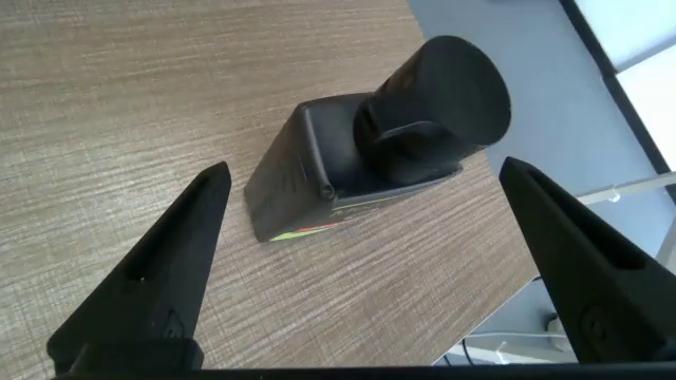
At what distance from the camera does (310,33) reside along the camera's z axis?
0.244 m

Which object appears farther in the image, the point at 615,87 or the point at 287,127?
the point at 615,87

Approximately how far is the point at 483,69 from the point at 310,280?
0.143 metres

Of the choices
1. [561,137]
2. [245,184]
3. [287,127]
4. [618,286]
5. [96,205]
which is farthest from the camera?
[561,137]

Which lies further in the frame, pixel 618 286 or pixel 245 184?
pixel 245 184

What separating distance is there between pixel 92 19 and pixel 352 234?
18.7 cm

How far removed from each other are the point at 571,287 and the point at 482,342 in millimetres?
859

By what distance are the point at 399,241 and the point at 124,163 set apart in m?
0.165

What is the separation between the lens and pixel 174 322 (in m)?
0.077

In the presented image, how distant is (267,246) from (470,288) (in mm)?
149

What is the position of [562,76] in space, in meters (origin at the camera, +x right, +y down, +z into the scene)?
(1.503, -0.753, 2.289)

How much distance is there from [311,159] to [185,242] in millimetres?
42

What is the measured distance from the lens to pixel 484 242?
0.856 feet

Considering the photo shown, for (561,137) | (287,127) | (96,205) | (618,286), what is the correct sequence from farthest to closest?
(561,137)
(96,205)
(287,127)
(618,286)

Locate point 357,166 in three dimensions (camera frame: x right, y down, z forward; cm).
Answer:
(0.6, -0.7, 10.8)

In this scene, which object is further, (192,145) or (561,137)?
(561,137)

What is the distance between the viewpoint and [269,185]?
148mm

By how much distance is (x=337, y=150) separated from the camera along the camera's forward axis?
0.106m

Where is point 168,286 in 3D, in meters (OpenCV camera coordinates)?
(-0.037, 0.021, 0.075)

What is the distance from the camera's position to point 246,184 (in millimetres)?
196

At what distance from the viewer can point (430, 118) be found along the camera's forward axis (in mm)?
82

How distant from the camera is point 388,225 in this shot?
0.227m

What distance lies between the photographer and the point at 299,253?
7.72 inches
